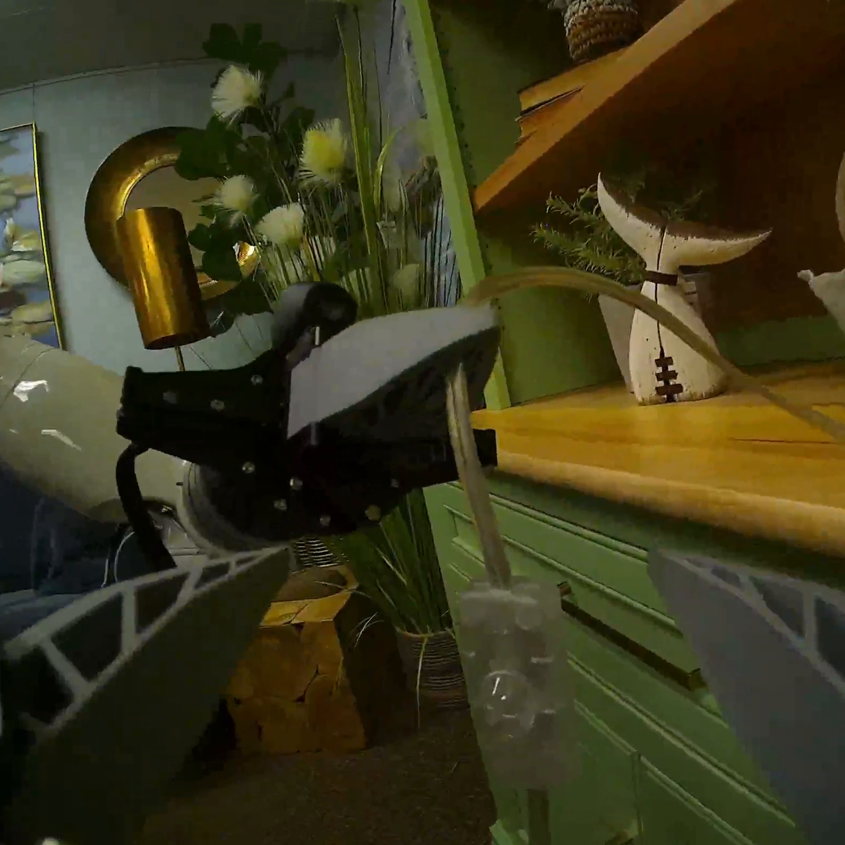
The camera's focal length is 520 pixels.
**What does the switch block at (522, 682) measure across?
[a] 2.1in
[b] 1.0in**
[b]

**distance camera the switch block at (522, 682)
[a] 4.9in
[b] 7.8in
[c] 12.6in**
[a]

